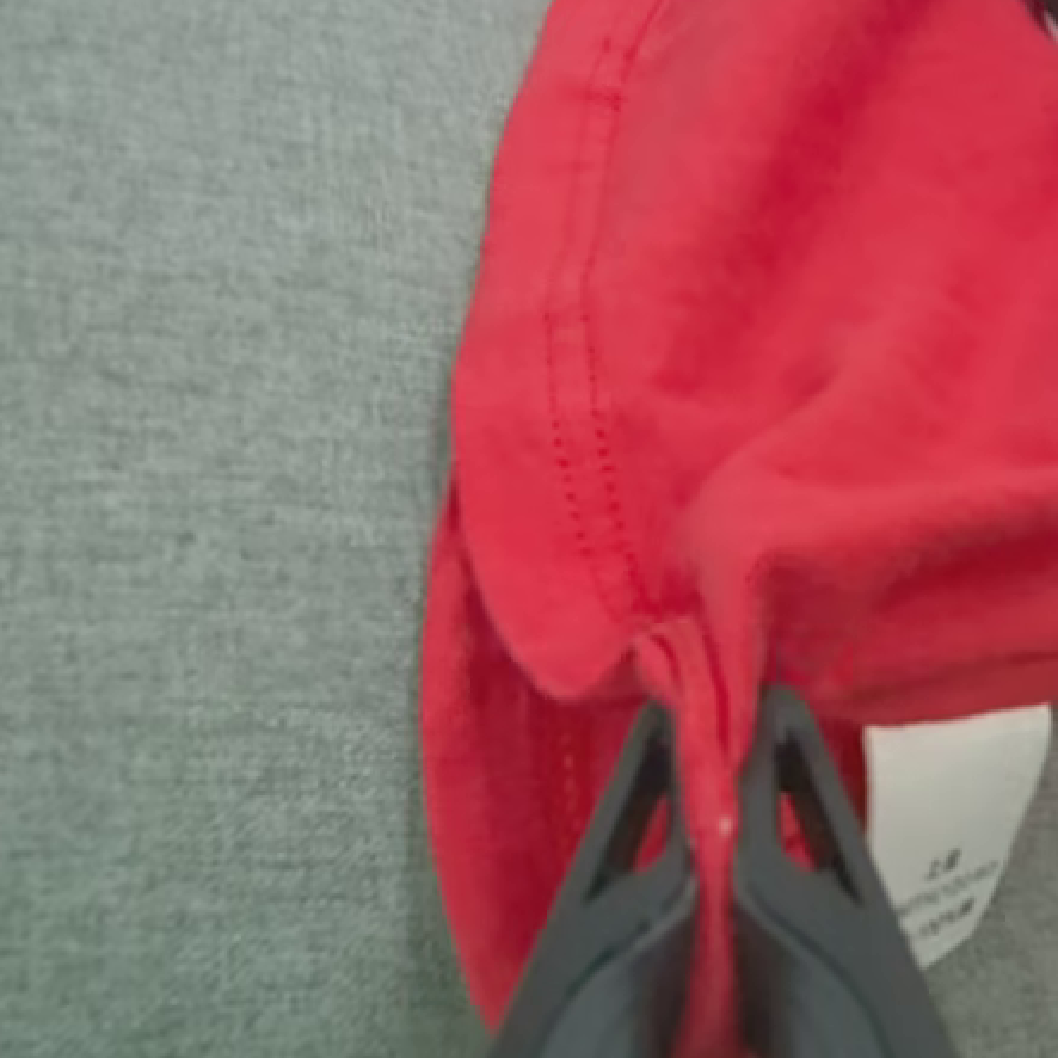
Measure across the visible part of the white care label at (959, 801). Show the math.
Real size ~ 2.5 cm
Edge pixels: (957, 722), (963, 941)
Size in pixels = sqrt((963 - 957)**2 + (941 - 722)**2) = 219 px
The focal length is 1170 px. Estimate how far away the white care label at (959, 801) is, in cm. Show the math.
Depth = focal length * real size / size in pixels = 1170 * 2.5 / 219 = 13.4 cm
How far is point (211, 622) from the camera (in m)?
0.118
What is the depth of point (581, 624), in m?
0.120
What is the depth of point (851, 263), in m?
0.168
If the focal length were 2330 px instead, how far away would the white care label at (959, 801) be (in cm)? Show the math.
Depth = focal length * real size / size in pixels = 2330 * 2.5 / 219 = 26.6 cm
